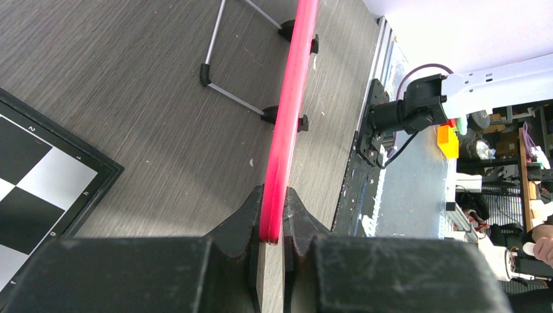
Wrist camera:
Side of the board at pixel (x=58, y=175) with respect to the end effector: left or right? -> Left
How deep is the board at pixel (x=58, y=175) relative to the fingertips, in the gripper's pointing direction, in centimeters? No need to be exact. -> ~4 centimeters
